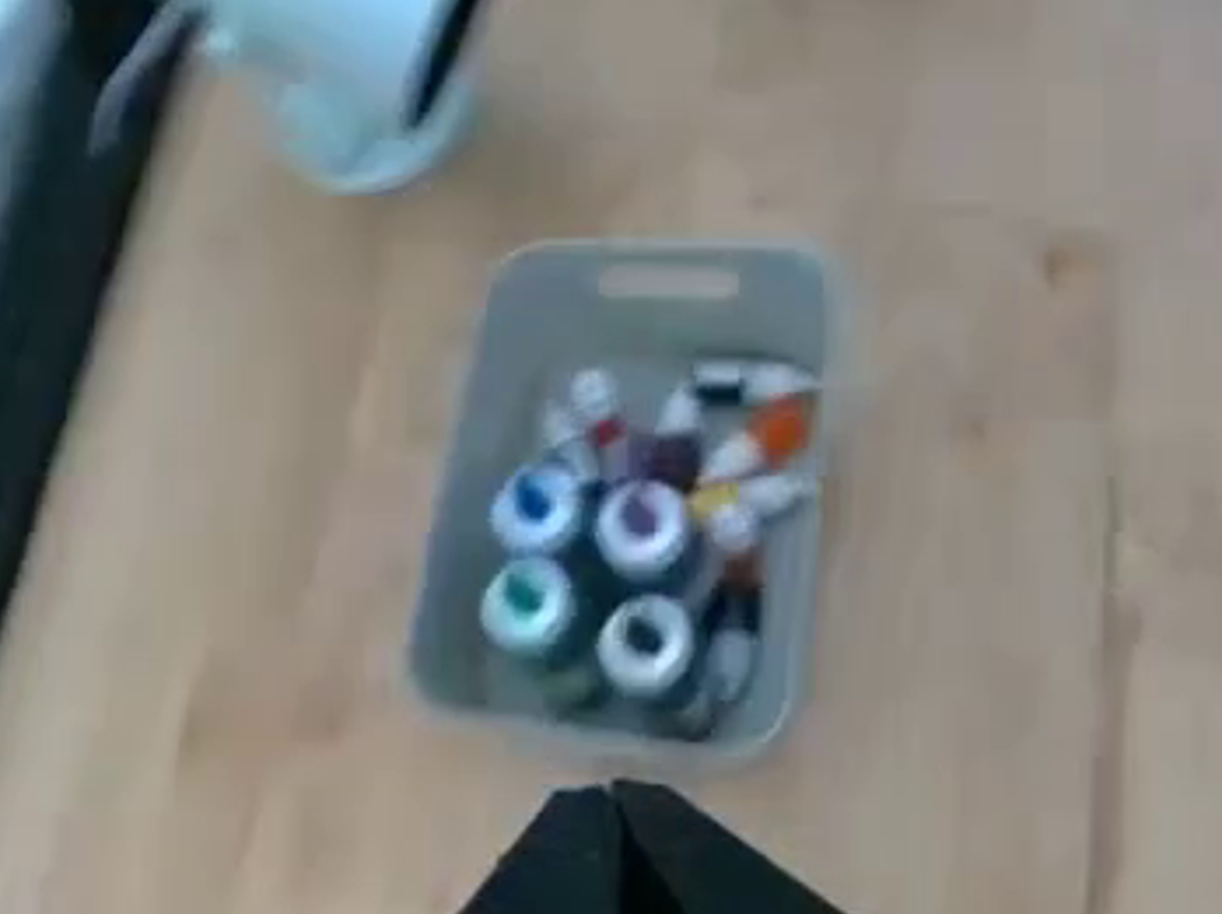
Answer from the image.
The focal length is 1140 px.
the bottle @ <537, 625> width across (inches) ... 1.2
the bottle @ <537, 625> distance from the grey tray @ <639, 306> (inches) ... 6.3
distant one of the grey tray @ <639, 306>, the bottle @ <537, 625> ... grey tray
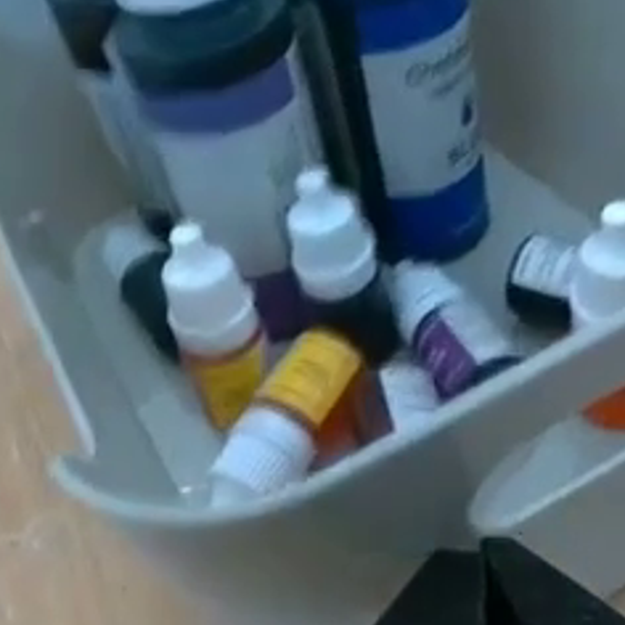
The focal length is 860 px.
the small dropper bottle @ <335, 263> width across (inches) ... 0.6
the small dropper bottle @ <335, 263> distance from the small white-capped bottle @ <213, 308> (inches) ... 1.0
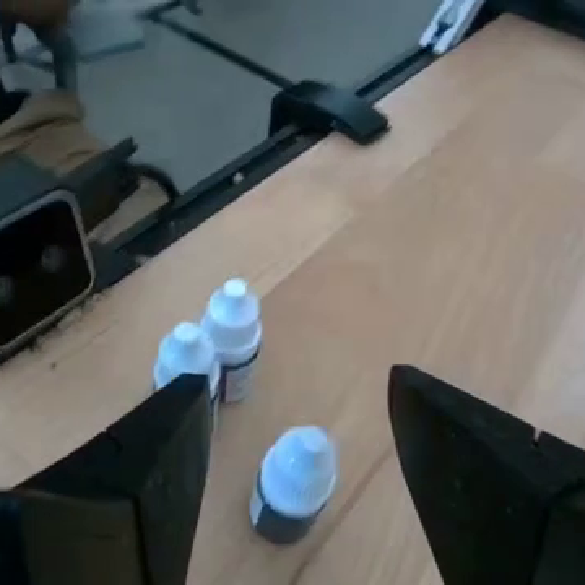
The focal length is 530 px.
the white cap @ <301, 465> width across (inches) ... 0.7
the small white-capped bottle @ <233, 325> distance from the white cap @ <301, 465> (inches) ... 1.6
